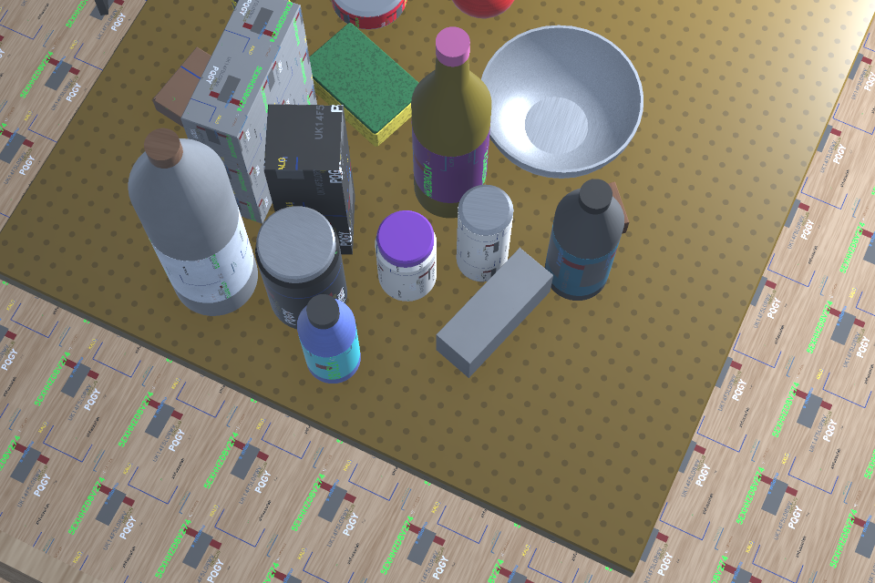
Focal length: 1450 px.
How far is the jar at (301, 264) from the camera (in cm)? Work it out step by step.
Real size ≈ 7.6 cm
Edge pixels: (263, 277), (340, 252)
Apparent size = √((340 - 263)² + (277 - 252)²) = 81 px
Depth = focal length · real size / apparent size = 1450 · 7.6 / 81 = 136.0 cm
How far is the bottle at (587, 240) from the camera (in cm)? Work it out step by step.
Real size ≈ 6.4 cm
Edge pixels: (551, 229), (616, 249)
Apparent size = √((616 - 551)² + (249 - 229)²) = 68 px
Depth = focal length · real size / apparent size = 1450 · 6.4 / 68 = 136.5 cm
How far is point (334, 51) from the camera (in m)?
1.546
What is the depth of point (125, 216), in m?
1.521
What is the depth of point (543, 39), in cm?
153.7
